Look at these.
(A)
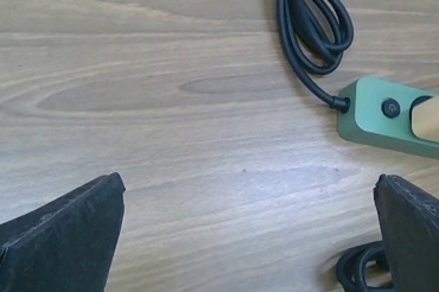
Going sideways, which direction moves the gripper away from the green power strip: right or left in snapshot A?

left

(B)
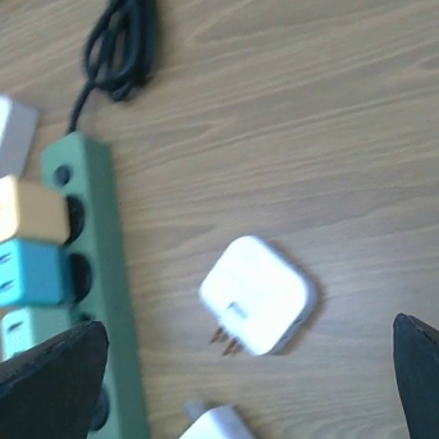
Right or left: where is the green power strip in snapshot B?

left

